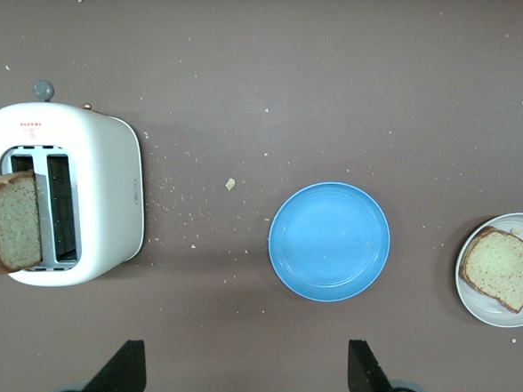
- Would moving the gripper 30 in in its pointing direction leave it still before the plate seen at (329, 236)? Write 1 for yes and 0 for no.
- 0
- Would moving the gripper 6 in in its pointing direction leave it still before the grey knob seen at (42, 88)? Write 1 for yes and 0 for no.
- 1
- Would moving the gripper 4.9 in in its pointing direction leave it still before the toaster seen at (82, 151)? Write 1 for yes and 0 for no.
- 1
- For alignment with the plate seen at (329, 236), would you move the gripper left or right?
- Right.
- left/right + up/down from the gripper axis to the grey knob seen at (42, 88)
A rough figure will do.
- 26 cm left, 19 cm up.
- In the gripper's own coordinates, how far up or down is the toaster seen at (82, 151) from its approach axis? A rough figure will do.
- 12 cm up.
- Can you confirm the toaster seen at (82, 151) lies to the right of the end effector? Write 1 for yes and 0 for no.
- 0
